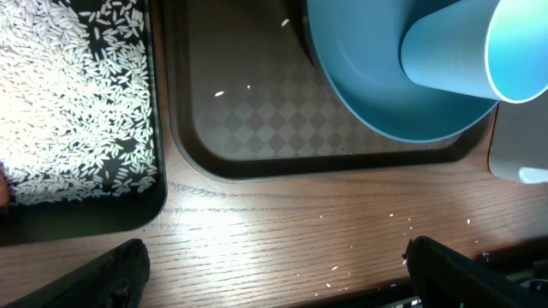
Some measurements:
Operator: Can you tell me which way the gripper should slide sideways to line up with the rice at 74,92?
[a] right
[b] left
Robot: [b]
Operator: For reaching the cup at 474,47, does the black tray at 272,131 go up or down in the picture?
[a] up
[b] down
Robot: [a]
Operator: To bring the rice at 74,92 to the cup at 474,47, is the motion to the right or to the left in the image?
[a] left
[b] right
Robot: [b]
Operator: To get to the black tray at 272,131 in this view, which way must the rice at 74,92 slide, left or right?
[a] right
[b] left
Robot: [a]
